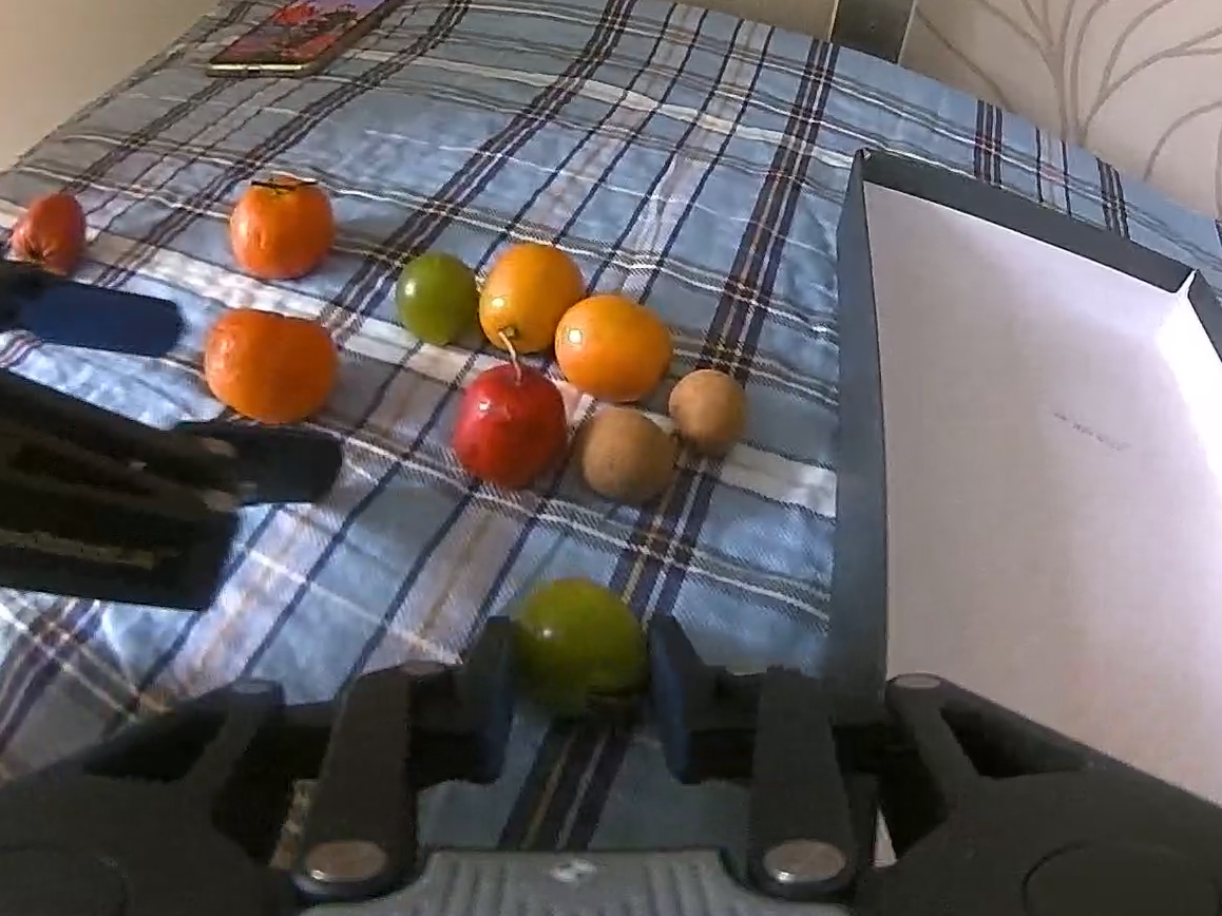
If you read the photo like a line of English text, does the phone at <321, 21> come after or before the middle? before
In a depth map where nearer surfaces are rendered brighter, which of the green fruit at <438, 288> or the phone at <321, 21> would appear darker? the phone
